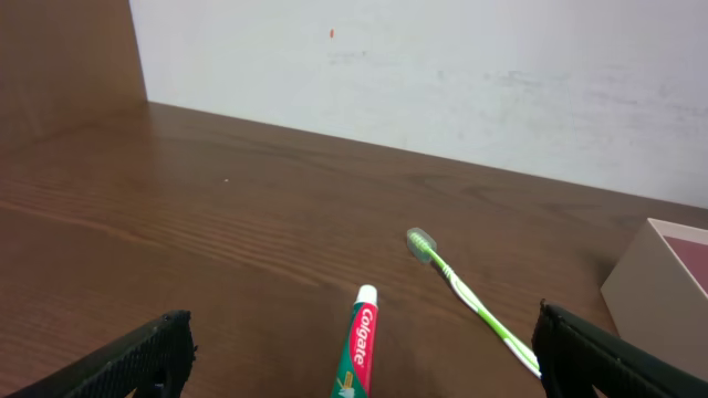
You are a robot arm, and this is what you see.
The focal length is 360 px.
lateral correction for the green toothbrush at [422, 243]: right
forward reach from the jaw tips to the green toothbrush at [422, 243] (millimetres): 239
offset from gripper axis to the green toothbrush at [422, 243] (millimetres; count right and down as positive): 66, 129
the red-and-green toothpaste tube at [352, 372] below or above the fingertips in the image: below
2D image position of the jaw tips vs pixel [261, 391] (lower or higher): higher
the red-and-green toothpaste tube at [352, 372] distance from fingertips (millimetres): 168
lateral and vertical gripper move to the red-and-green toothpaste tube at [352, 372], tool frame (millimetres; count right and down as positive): -2, 138
